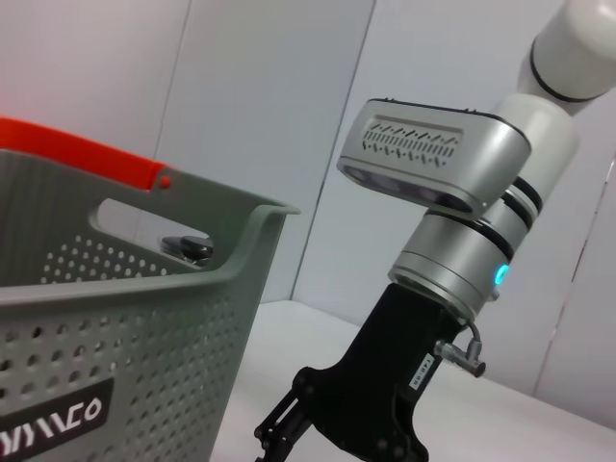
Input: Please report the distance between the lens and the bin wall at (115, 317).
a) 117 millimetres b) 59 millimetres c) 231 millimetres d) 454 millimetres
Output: c) 231 millimetres
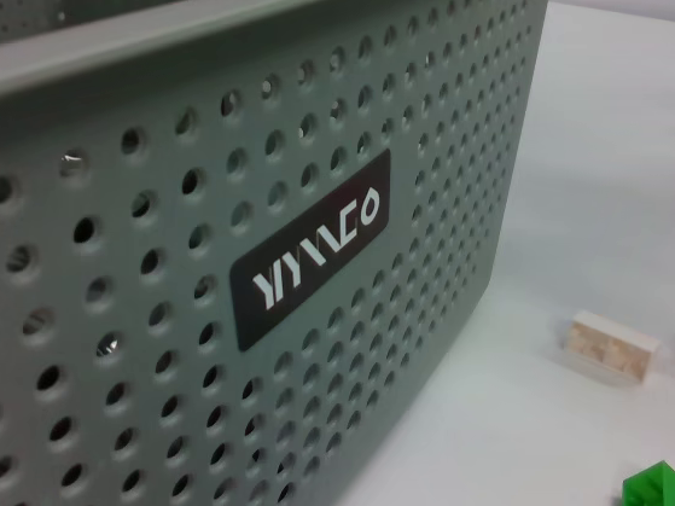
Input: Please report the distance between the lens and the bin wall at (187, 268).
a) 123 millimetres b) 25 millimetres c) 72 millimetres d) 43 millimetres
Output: a) 123 millimetres
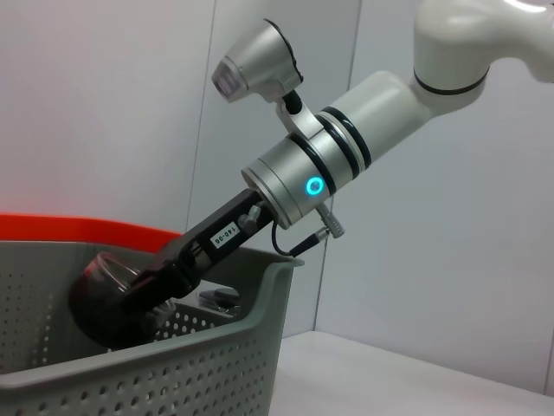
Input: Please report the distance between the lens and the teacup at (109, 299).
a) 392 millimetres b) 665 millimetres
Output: a) 392 millimetres
